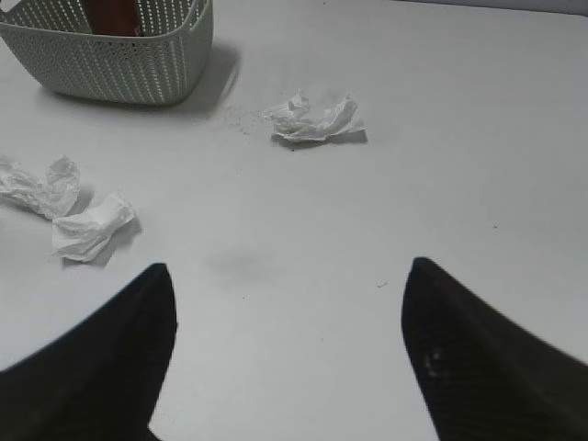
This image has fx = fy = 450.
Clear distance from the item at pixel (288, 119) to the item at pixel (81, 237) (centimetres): 15
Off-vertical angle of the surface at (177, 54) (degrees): 17
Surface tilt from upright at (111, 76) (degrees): 11
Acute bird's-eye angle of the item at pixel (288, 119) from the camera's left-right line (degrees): 9
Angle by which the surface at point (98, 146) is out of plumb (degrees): 90
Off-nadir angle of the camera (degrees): 36
